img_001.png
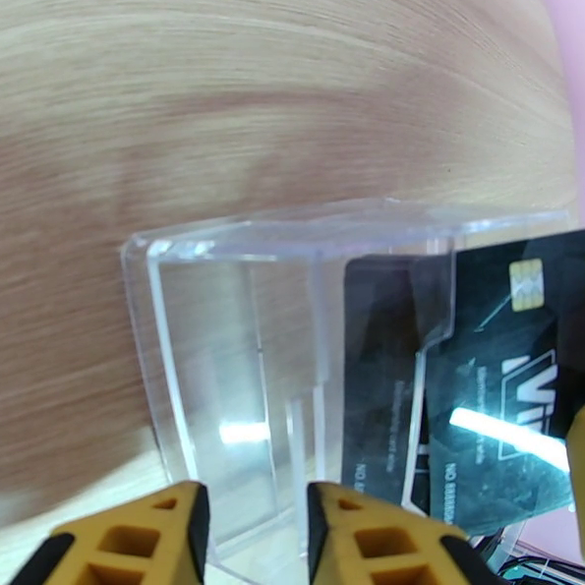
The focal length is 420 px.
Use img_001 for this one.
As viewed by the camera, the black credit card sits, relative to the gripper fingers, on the right.
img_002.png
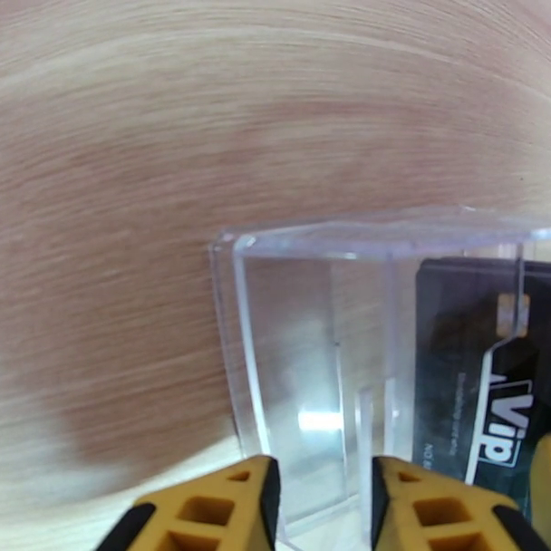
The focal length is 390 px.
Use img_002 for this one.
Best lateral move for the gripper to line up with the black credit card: right.
